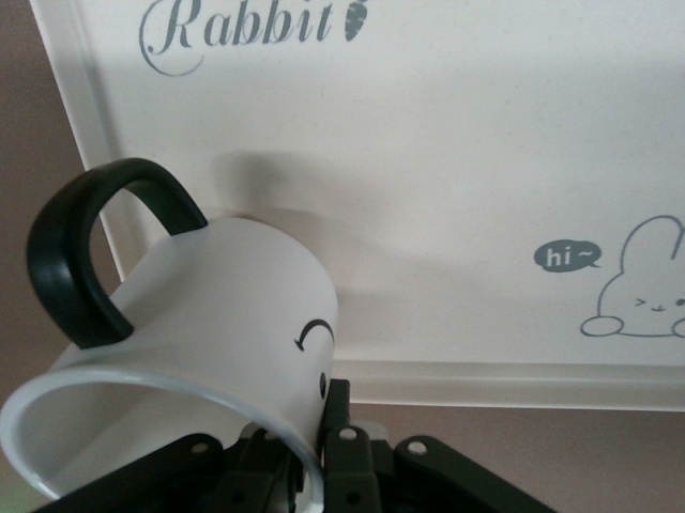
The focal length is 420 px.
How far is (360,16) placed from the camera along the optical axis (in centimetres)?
14.5

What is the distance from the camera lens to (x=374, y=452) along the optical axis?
11.6cm

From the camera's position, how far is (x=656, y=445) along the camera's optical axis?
0.746 ft

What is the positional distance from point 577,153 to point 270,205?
0.13 metres

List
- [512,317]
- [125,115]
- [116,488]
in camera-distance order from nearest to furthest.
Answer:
[116,488], [125,115], [512,317]

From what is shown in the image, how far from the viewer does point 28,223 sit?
19.7cm

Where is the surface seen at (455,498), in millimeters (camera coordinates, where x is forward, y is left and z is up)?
(93, -25, -54)

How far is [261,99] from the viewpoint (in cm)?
16.0

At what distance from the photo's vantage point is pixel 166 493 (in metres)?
0.10

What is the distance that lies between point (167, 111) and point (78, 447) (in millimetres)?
127

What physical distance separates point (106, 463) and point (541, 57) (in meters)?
0.21

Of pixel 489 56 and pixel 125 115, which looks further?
pixel 125 115

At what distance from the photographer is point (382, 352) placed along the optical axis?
0.21 meters

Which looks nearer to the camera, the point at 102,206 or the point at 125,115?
the point at 102,206

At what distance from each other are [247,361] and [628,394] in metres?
0.20

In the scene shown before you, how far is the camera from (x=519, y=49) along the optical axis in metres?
0.15

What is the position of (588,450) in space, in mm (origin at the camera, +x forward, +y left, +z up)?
(233, -138, -108)

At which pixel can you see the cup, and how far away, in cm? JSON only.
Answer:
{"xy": [203, 321], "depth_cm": 11.8}
